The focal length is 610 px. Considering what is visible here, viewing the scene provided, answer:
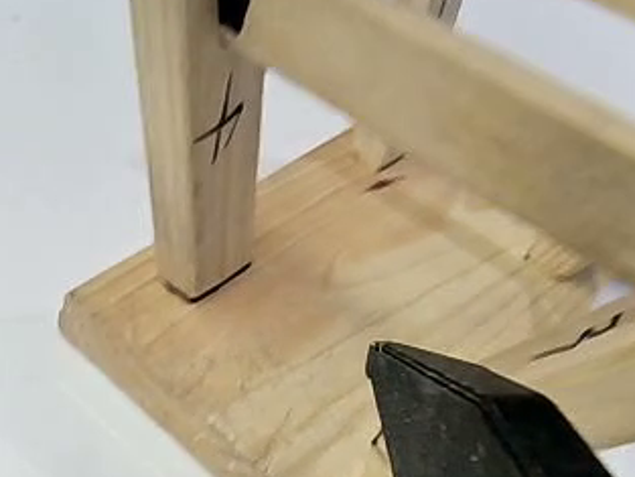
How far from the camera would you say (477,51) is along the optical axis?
0.457 ft

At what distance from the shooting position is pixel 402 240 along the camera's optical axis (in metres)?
0.30

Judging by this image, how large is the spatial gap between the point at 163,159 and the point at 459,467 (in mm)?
145

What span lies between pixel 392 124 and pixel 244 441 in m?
0.11

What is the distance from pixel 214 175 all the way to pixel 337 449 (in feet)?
0.33

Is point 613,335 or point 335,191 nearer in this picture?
point 613,335

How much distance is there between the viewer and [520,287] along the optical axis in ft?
0.97

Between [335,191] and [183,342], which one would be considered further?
[335,191]

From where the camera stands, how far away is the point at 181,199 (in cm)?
20.2

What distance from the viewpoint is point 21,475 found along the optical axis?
0.556 ft

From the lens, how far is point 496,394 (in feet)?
0.25

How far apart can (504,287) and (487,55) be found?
0.17 m

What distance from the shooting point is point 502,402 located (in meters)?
0.07

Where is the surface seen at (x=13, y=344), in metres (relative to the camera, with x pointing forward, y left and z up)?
(0.202, 0.108, -0.037)

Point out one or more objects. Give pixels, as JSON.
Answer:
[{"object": "crossbar", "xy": [453, 100]}]

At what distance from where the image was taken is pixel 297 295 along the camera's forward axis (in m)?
0.24

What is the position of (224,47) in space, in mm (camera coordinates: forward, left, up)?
(178, 27, 53)

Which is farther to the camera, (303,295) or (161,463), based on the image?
(303,295)
